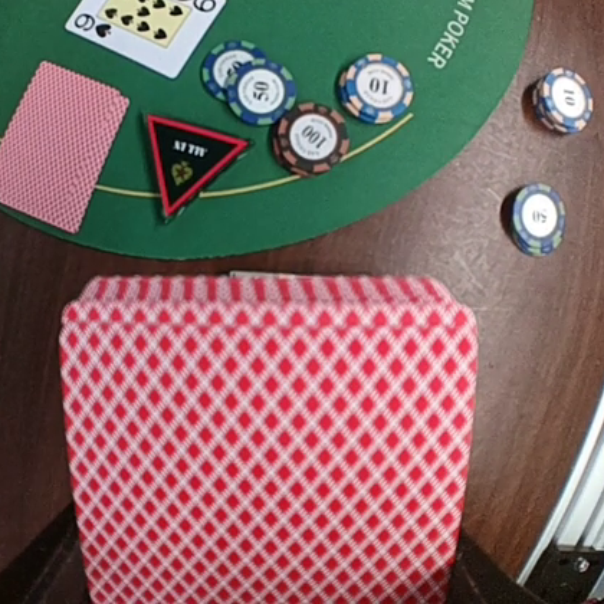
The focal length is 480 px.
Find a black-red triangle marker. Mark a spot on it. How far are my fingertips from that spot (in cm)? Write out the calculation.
Where the fingertips would meet: at (254, 523), depth: about 9.3 cm
Black-red triangle marker: at (190, 154), depth: about 26.5 cm
Ahead = object depth - fingertip depth = 26.5 - 9.3 = 17.2 cm
Right of the fingertips: about -3.4 cm
Down from the fingertips: about -11.9 cm
Total distance = sqrt(ahead^2 + right^2 + down^2) = sqrt(17.2^2 + (-3.4)^2 + (-11.9)^2) = 21.2 cm
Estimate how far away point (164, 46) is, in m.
0.273
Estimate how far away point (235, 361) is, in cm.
6.9
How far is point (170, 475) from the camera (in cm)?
7.0
